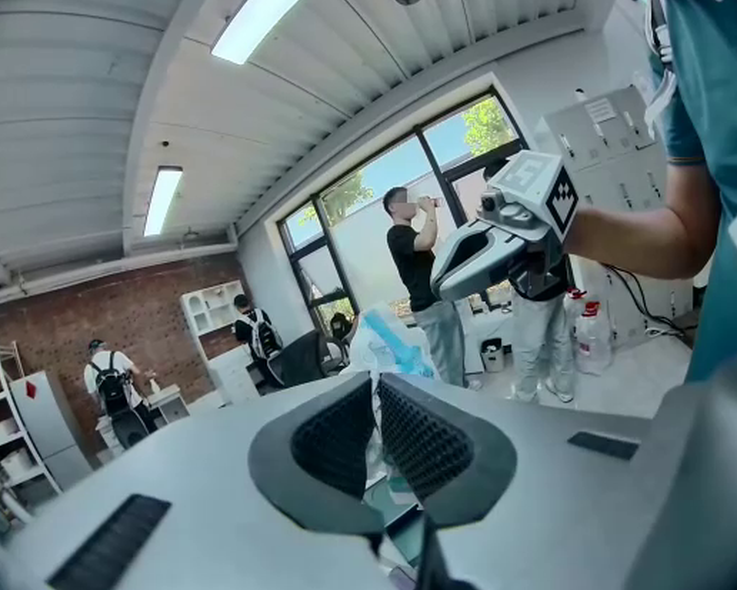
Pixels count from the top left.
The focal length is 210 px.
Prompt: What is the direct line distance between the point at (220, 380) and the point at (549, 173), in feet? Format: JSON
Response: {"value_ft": 11.7}

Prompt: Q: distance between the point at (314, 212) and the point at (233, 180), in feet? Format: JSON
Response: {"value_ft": 3.8}

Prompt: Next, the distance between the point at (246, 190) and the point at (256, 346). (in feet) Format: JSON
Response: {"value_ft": 7.1}

